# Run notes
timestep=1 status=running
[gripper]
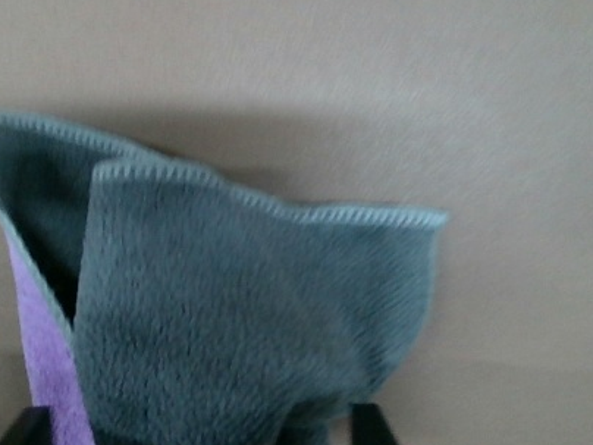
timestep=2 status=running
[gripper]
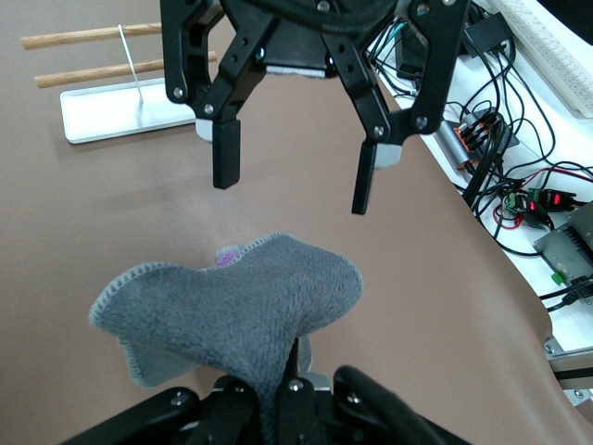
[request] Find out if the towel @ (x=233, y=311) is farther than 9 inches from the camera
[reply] no
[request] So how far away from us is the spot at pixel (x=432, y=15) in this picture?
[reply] 6.6 inches
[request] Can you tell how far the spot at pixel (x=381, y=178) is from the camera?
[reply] 22.9 inches
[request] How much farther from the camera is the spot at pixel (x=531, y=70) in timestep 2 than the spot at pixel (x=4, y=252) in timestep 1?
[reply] 23.7 inches
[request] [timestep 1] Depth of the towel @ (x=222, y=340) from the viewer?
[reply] 5.4 inches
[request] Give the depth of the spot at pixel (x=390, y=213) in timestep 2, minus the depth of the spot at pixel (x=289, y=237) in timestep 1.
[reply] 14.8 inches
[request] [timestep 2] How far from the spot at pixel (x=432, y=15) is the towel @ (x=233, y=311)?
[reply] 6.3 inches
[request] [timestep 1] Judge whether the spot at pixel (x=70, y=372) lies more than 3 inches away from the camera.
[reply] yes
